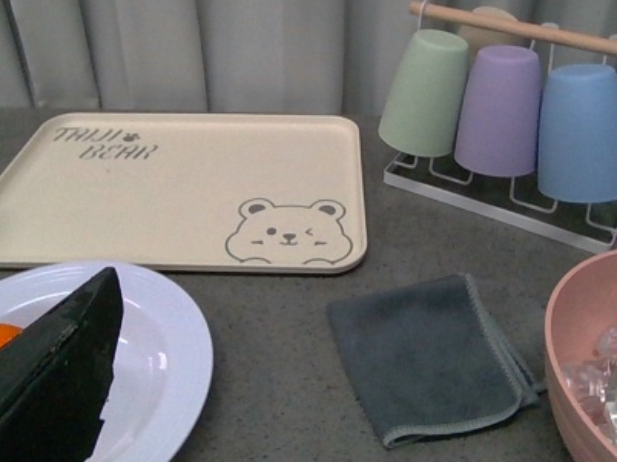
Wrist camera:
Operator: What does the grey cloth at (427, 353) measure across? Answer in centimetres.
Robot: 12.5 cm
Operator: the grey cloth at (427, 353) vs the whole cup stand at (465, 186), which is further away
Robot: The whole cup stand
